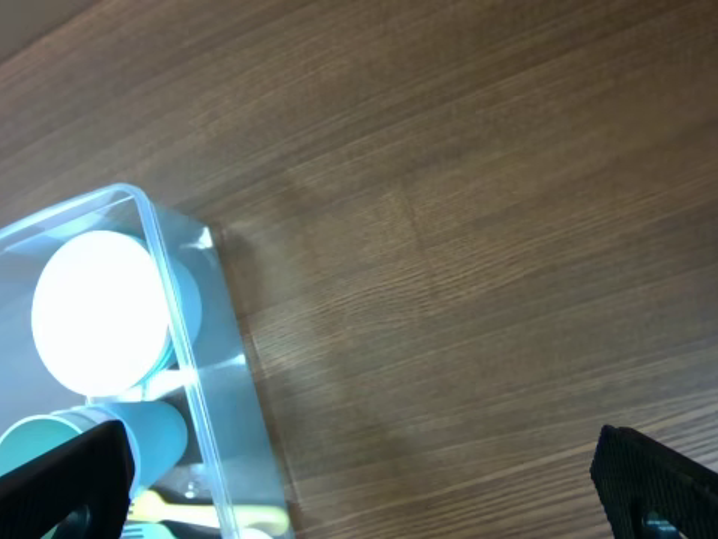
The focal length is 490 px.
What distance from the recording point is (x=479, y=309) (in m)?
0.349

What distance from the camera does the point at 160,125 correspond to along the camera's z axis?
43.2cm

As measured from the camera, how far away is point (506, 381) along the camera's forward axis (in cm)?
34.0

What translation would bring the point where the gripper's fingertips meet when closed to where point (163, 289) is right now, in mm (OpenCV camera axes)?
(-127, -22, 217)

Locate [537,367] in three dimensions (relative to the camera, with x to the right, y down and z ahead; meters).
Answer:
(0.126, 0.069, 0.335)

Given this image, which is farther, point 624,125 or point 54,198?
point 54,198

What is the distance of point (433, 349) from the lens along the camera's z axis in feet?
1.166

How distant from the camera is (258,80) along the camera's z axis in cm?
41.0

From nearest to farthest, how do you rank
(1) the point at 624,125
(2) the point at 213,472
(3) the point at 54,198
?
(2) the point at 213,472
(1) the point at 624,125
(3) the point at 54,198

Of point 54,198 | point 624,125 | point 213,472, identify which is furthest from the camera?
point 54,198

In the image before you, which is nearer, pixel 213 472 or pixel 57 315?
pixel 213 472

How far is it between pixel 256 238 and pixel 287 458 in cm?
17.5

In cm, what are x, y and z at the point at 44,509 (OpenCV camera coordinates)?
(-4.5, 3.5, 7.1)

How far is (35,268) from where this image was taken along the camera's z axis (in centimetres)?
41.4

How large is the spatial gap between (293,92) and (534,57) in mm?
190

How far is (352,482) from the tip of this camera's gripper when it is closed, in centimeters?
29.7

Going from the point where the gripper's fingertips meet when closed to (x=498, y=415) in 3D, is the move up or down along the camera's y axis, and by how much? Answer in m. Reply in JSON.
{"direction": "down", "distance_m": 0.069}

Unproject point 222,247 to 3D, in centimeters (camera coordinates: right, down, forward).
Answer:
(-11.3, -1.8, 40.6)

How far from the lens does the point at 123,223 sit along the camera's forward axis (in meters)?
0.367

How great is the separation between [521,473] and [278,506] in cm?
18.1

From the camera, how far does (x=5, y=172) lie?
47.5 cm

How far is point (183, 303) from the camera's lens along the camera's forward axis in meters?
0.343

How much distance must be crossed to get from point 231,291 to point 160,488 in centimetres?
17.4

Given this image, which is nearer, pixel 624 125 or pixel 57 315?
pixel 624 125

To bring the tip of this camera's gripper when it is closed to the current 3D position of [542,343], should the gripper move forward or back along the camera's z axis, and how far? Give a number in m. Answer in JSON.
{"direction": "forward", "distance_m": 0.241}

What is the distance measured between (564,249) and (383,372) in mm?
158

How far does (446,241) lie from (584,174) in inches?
4.23
